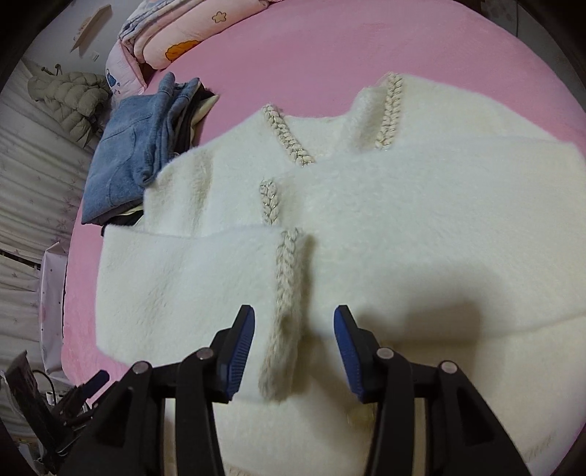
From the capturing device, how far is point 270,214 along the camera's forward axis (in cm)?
19.5

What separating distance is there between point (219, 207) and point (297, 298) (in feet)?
0.504

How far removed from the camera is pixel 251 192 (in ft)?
0.775

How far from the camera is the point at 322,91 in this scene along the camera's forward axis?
0.242 metres

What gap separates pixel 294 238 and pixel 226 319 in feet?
0.300

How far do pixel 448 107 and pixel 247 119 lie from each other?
246 millimetres

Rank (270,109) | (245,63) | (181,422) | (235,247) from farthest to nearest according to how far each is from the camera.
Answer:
(245,63)
(270,109)
(235,247)
(181,422)

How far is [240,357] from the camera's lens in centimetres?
8.6

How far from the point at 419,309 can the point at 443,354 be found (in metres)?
0.042

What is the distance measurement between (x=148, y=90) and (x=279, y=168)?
103.3 cm

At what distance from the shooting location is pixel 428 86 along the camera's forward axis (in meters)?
0.169

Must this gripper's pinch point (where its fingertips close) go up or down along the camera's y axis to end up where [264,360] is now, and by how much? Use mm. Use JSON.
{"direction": "down", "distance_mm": 45}

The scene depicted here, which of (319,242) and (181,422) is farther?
(319,242)

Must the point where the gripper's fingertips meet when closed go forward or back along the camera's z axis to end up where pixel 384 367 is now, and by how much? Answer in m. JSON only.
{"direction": "back", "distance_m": 0.060}

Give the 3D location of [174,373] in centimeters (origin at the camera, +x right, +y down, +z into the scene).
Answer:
(-4.6, 4.7, 6.8)

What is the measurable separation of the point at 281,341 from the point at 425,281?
0.370 feet

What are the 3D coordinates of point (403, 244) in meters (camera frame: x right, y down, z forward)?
(0.080, -0.005, 0.153)

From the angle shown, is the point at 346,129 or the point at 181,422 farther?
the point at 346,129

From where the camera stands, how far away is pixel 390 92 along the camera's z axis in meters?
0.181

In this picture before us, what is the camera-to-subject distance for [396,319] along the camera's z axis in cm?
14.3

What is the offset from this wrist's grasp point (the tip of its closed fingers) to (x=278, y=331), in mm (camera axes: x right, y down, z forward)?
(-13, 22, 27)

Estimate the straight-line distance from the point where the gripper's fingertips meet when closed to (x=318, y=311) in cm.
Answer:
4.1

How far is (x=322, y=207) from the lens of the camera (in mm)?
182

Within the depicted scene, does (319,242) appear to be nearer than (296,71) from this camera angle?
Yes

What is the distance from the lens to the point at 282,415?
6.17 inches

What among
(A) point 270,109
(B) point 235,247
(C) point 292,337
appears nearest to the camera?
(C) point 292,337

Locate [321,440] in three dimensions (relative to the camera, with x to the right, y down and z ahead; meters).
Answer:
(0.023, 0.160, 0.138)
